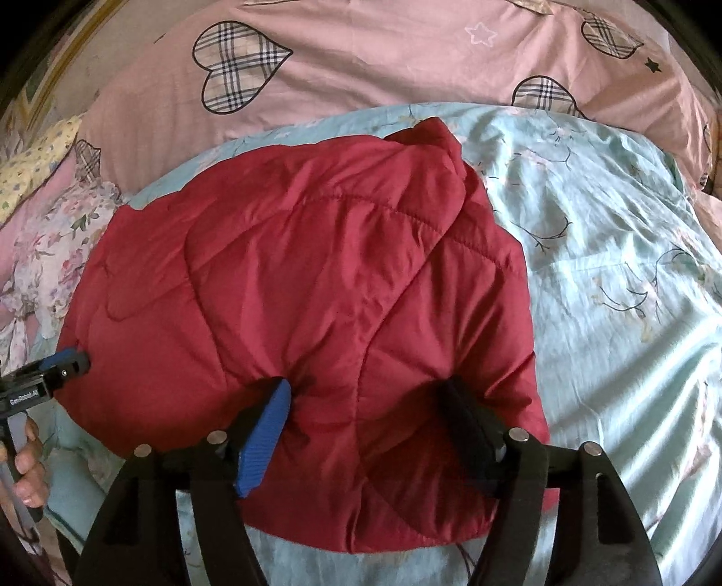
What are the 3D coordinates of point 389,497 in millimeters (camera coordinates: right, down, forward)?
(9, 70, 86)

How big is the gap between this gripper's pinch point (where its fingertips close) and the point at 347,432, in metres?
0.031

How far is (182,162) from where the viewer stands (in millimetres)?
455

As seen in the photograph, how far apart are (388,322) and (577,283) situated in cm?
17.0

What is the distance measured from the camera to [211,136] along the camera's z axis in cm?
42.0

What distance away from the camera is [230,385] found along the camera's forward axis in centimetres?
11.1

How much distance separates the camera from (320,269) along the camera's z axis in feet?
0.414

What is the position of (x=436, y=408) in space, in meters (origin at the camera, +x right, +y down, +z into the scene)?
(0.028, 0.040, 0.105)

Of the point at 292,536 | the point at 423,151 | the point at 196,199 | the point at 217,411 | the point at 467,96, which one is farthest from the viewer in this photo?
the point at 467,96

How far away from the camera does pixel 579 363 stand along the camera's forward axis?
13.7 centimetres

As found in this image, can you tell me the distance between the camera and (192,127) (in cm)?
39.2

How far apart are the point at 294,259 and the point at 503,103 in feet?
1.683

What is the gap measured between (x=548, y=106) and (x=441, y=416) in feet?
1.918

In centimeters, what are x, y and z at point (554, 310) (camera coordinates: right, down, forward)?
(13.5, 0.1, 16.6)

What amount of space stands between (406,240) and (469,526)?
5.06 inches

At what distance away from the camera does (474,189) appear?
160 mm

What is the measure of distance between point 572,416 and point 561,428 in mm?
11

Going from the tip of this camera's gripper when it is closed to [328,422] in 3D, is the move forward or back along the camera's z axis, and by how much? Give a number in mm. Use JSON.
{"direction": "back", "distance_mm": 26}

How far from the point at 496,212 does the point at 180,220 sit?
278 millimetres

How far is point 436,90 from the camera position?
36.3 cm

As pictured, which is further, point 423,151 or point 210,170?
point 210,170

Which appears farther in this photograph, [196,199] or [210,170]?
[210,170]

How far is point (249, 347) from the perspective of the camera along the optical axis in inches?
4.57

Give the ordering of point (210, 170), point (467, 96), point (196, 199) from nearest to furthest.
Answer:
point (196, 199)
point (210, 170)
point (467, 96)

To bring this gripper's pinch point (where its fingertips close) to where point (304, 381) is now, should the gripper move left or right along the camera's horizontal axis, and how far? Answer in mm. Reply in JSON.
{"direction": "left", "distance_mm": 27}

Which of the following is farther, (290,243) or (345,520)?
(290,243)

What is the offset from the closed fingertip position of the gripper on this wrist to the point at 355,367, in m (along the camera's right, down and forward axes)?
(-0.005, -0.013, -0.020)
